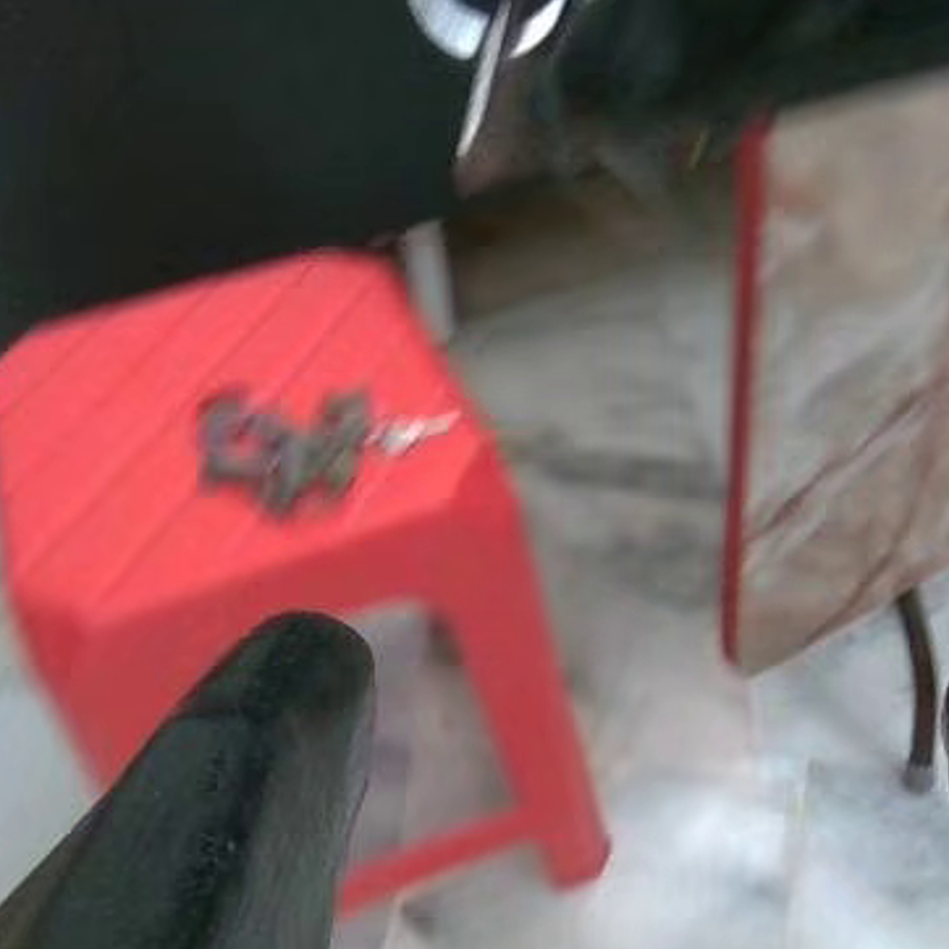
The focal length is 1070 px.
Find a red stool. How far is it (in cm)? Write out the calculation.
Position in the image: (140, 570)
Opposite edges: (41, 674), (528, 545)
Span in the image = √((528 − 41)² + (674 − 545)²) = 504 px
Real span ≈ 25.9 cm
Distance from the camera = focal length × real span / span in the image = 1070 × 25.9 / 504 = 55.0 cm
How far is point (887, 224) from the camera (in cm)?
53.9
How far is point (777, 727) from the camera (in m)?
1.003
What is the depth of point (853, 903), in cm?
89.0
